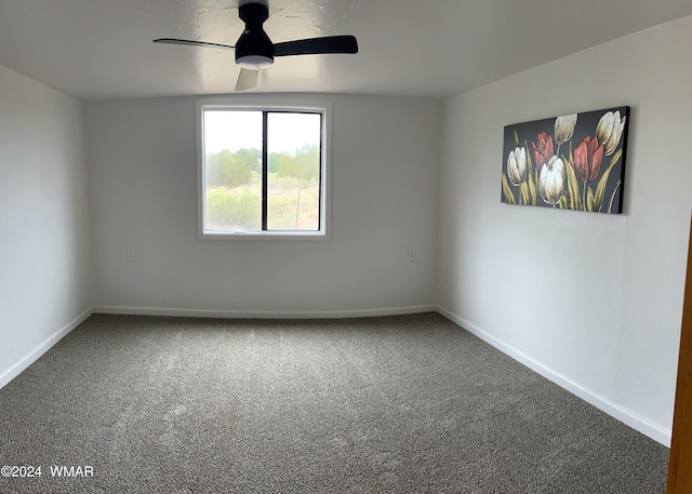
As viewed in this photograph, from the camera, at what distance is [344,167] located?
4.90 metres

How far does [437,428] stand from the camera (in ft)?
9.17

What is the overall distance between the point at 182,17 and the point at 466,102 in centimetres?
281

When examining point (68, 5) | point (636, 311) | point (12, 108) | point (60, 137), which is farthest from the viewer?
point (60, 137)

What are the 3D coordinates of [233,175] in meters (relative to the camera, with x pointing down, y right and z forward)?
(-0.71, -1.13, 4.97)

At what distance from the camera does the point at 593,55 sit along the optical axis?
306 centimetres

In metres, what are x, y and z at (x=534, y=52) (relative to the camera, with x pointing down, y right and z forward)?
(-1.24, 1.20, 3.16)

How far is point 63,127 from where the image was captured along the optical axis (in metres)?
4.34

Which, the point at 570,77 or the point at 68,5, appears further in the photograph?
the point at 570,77

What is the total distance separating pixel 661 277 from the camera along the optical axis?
2.66m

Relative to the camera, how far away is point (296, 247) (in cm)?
496

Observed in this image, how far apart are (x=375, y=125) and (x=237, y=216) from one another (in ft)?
5.43

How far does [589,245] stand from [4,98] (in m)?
4.01

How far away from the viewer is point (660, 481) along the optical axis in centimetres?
232

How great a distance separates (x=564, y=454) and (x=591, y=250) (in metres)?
1.27

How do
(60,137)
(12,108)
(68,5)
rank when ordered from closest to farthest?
(68,5) → (12,108) → (60,137)

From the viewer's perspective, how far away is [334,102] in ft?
15.8

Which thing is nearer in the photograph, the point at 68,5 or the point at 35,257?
the point at 68,5

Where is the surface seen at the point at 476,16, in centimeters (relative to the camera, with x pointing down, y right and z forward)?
(-117, 66, 253)

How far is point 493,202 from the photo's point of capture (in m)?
4.19

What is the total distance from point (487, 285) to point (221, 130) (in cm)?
296

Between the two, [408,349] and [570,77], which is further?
[408,349]

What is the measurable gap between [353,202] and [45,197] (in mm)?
2670
